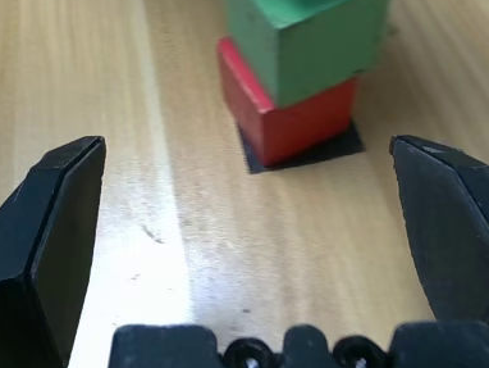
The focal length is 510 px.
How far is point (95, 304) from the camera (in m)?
0.183
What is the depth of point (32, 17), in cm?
27.1
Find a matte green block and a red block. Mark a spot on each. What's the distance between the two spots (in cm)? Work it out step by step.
Matte green block: at (309, 9), depth: about 14.9 cm
Red block: at (287, 112), depth: about 18.2 cm
Offset across the image: about 2.9 cm
Depth offset = 18.2 - 14.9 = 3.3 cm
Total distance = sqrt(offset across the image^2 + depth offset^2) = sqrt(2.9^2 + 3.3^2) = 4.4 cm
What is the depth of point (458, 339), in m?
0.061
